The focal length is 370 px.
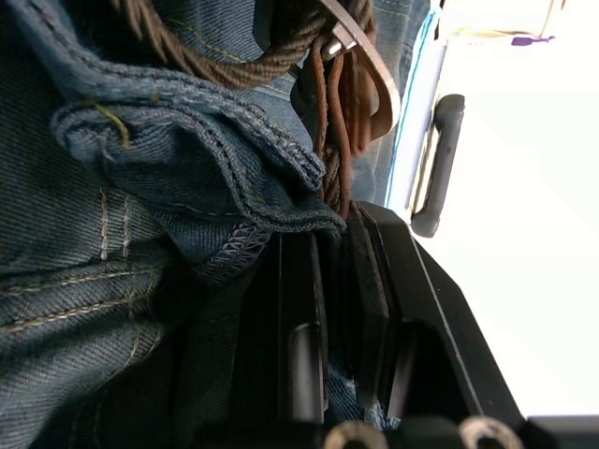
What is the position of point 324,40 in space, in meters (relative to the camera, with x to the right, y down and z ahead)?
(0.005, -0.036, 0.074)

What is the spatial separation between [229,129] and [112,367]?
0.198ft

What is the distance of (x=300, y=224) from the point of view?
7.2 centimetres

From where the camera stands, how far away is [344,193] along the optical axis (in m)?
0.080

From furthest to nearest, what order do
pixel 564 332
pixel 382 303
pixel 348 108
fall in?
pixel 564 332 → pixel 348 108 → pixel 382 303

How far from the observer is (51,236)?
0.235 feet

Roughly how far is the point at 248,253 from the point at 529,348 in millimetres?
674

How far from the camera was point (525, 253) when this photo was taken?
2.015 feet

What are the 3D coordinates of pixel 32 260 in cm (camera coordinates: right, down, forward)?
(-5.1, 0.7, 6.9)

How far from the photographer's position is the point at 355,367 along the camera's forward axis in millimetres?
68

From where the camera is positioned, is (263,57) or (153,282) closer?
(263,57)

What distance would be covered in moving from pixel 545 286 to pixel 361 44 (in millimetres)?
669

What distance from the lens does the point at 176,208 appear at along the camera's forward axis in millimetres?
80

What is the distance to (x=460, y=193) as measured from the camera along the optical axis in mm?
660

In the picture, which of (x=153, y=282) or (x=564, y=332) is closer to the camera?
(x=153, y=282)

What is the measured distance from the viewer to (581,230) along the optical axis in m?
0.594

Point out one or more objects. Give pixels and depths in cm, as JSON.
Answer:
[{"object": "buckle", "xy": [365, 56], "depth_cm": 7.5}]

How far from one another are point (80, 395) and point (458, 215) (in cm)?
66.5
